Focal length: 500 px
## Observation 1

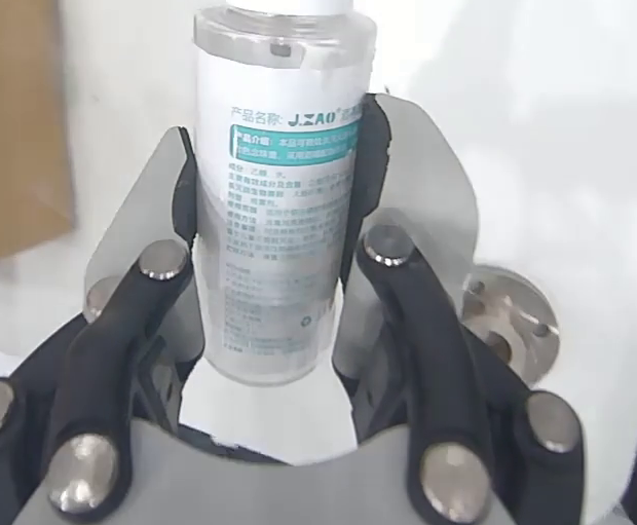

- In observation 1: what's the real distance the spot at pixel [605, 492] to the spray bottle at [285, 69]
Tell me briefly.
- I get 9.7 inches.
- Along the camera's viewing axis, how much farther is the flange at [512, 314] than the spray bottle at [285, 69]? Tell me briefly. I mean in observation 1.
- Approximately 5.5 inches.
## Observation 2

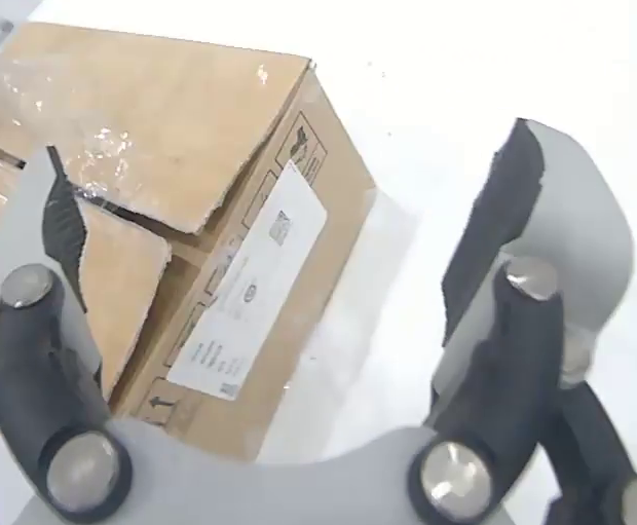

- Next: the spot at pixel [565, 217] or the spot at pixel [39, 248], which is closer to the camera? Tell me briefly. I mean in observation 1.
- The spot at pixel [565, 217], by the look of it.
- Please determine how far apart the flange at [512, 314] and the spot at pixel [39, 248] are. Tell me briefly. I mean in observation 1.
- 11.2 inches
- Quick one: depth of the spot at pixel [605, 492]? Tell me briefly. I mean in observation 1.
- The camera is 9.5 inches from the spot at pixel [605, 492].
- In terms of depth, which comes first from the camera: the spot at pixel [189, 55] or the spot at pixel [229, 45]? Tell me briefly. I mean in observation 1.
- The spot at pixel [229, 45], it seems.
